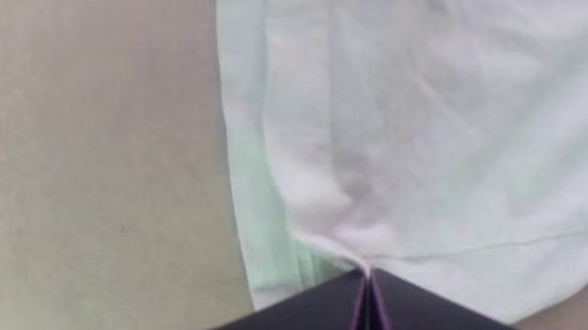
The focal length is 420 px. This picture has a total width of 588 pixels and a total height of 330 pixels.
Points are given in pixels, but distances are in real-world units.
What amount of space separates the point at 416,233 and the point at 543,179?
6.4 cm

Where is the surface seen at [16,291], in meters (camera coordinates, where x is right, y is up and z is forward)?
(-0.086, -0.037, 0.103)

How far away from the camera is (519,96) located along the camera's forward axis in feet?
0.479

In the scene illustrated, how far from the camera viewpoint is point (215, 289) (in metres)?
0.117

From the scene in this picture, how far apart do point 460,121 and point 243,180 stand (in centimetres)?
7.8

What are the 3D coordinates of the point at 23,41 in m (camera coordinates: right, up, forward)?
(-0.087, 0.038, 0.107)

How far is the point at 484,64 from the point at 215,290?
0.404 ft

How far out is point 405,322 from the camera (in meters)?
0.062

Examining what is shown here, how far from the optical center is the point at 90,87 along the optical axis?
0.369ft

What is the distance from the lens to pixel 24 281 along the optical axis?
4.08 inches

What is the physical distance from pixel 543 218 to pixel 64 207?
0.170m

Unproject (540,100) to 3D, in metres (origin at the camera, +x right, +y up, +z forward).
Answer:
(0.100, 0.027, 0.149)

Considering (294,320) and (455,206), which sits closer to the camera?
(294,320)

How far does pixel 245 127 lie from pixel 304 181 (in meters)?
0.024

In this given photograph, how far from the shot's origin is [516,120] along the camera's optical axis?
0.145 meters

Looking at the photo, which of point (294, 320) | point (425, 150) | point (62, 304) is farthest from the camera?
point (425, 150)

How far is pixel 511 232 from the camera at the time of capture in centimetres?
14.0

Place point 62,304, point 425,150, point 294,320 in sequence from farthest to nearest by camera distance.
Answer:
point 425,150 > point 62,304 > point 294,320

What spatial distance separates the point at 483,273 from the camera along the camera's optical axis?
135 millimetres

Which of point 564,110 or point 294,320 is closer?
point 294,320

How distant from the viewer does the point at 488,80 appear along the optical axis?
143mm
